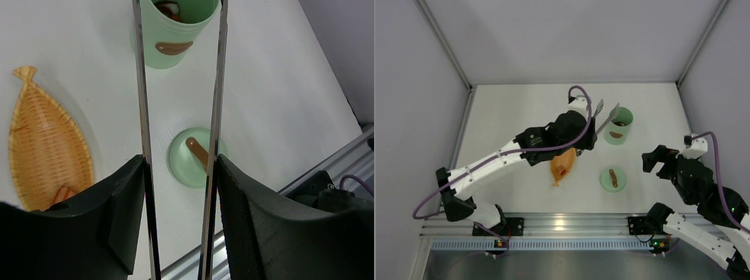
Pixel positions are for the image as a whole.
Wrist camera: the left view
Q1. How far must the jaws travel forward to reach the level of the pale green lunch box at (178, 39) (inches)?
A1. 9.3 in.

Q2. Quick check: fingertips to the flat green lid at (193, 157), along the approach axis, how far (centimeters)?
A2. 15.4 cm.

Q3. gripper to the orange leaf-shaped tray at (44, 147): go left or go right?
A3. Left.

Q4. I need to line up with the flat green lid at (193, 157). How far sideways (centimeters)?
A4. Right: 2.5 cm.

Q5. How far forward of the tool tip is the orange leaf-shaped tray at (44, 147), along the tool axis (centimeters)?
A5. 13.8 cm.

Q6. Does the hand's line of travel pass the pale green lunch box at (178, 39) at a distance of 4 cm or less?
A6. No.

